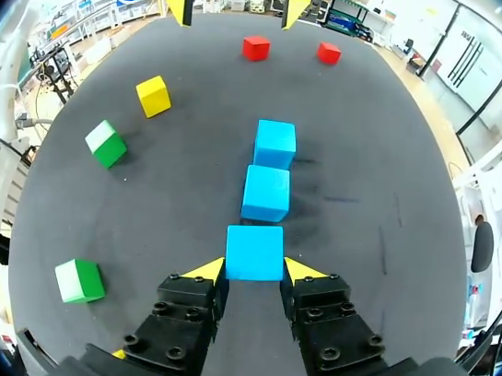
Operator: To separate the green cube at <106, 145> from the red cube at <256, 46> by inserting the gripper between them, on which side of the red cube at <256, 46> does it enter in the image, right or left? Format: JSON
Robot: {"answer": "left"}
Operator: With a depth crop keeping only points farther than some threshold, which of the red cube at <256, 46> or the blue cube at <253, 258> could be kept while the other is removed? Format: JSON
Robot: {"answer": "the red cube"}
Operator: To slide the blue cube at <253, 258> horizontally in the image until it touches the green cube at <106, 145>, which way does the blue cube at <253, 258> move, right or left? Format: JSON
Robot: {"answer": "left"}
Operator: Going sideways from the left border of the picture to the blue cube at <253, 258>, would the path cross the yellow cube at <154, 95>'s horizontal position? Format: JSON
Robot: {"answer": "yes"}
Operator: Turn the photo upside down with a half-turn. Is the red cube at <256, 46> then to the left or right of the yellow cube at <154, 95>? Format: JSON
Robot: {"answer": "left"}
